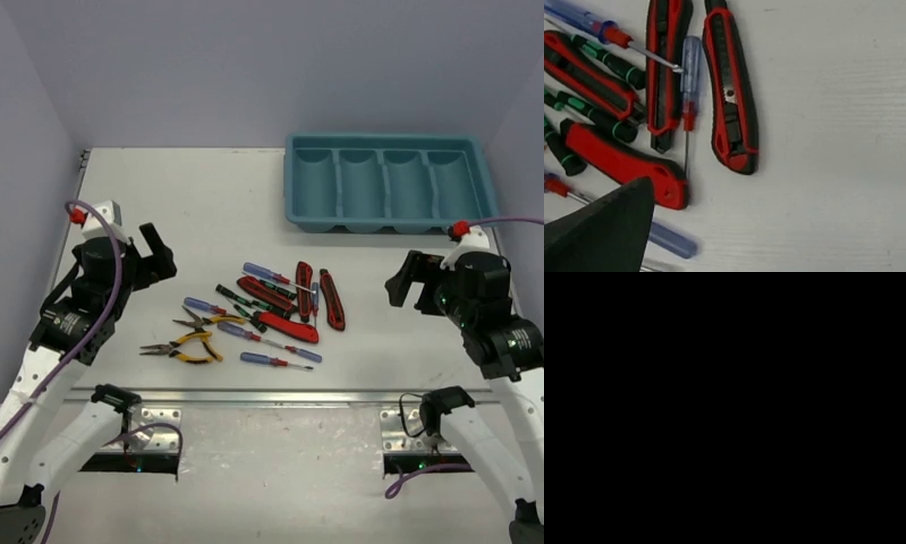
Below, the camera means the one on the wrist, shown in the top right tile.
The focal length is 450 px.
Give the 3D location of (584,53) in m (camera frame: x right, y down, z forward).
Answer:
(-0.134, -0.079, 0.451)

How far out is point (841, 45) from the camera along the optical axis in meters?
0.35

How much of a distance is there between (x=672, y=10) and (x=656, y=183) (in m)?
0.15

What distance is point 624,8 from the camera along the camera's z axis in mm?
443

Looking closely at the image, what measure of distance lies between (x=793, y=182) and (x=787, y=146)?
0.03 metres

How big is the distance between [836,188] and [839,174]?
0.01 metres

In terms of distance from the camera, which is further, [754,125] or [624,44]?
[624,44]

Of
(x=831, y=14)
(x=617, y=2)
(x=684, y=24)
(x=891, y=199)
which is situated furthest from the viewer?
(x=617, y=2)

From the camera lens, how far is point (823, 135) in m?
0.36

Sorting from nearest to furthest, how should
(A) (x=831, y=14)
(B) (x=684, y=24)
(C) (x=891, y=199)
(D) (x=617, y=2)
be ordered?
1. (C) (x=891, y=199)
2. (A) (x=831, y=14)
3. (B) (x=684, y=24)
4. (D) (x=617, y=2)

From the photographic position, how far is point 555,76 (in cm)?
45.5

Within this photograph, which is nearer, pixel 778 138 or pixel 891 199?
pixel 891 199

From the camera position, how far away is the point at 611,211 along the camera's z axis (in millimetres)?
123

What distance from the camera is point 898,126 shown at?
33.1cm

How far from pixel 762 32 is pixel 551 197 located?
261 mm

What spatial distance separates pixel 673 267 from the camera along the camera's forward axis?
15.94 inches

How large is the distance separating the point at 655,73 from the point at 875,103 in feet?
0.63

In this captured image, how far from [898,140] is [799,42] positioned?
0.12 m

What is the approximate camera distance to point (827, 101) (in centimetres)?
35.6

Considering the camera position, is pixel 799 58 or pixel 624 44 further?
pixel 624 44

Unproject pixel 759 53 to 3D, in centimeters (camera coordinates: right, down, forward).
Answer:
(3.1, -7.0, 38.2)

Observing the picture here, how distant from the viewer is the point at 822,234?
1.155 ft

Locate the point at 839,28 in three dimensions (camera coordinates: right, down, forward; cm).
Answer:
(9.4, -8.8, 35.5)
